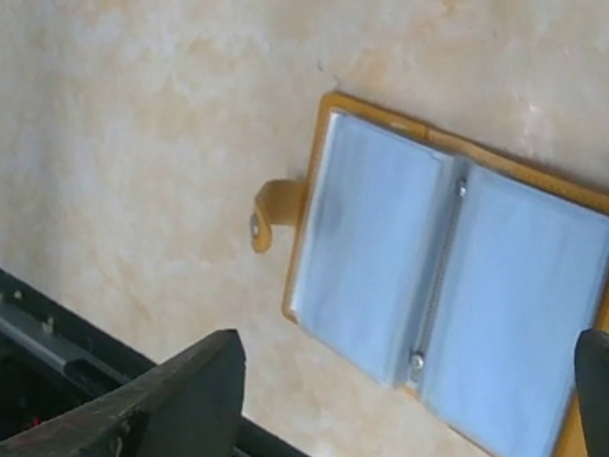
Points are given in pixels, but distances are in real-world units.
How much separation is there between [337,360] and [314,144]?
0.10 meters

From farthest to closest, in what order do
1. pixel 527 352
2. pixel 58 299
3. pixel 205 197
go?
pixel 58 299
pixel 205 197
pixel 527 352

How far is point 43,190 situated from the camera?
51.2 centimetres

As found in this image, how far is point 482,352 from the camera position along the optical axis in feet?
0.80

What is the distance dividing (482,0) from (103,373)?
35.3 centimetres

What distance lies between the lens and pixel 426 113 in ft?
0.88

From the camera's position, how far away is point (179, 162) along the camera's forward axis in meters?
0.39

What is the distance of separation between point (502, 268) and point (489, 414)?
5.2cm

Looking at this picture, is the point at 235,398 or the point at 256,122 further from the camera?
the point at 256,122

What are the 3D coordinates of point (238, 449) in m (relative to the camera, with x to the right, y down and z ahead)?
(-0.033, 0.117, 0.385)

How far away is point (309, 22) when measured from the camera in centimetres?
31.0

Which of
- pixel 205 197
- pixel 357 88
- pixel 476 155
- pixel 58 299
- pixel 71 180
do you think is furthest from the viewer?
pixel 58 299

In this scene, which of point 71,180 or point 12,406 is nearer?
point 71,180

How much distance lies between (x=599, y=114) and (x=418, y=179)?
70 mm

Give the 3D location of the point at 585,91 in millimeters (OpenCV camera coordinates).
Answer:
(90, -44, 219)

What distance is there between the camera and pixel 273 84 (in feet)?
1.09

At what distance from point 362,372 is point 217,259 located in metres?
0.11

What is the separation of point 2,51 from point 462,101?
0.39 meters

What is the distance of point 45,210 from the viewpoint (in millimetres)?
512

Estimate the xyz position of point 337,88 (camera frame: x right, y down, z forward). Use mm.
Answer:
(15, -58, 301)

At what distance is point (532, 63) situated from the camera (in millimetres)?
232

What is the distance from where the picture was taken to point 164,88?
39.4 centimetres

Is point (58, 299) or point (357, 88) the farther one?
point (58, 299)
